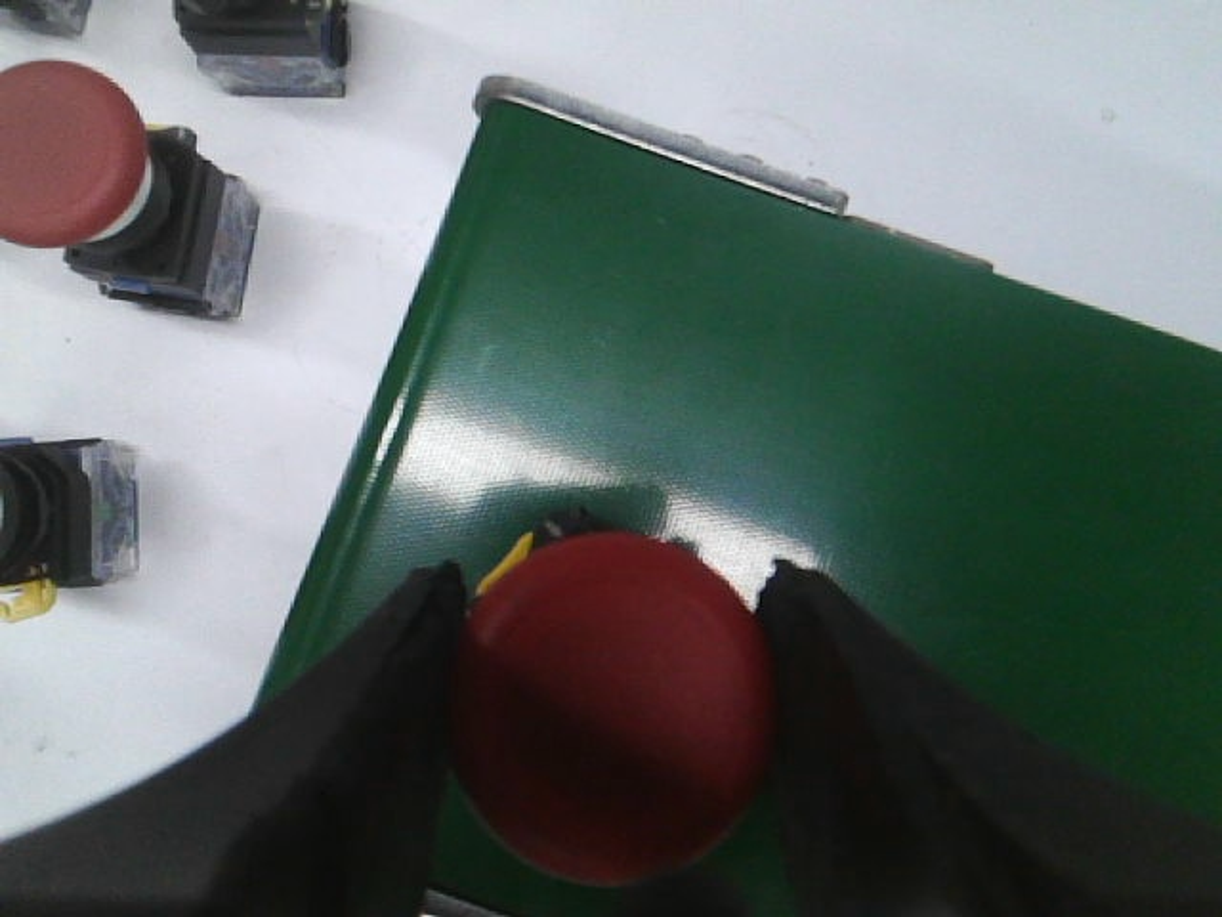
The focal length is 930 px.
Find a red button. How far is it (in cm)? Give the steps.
Location: (73, 148)
Opposite edges: (73, 63), (73, 243)
Span in the image = 243 - 63 = 180 px
True span ~ 3.6 cm
Distance = focal length * true span / span in the image = 930 * 3.6 / 180 = 18.6 cm
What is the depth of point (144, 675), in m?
0.249
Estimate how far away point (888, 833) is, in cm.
8.3
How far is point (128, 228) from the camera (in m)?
0.201
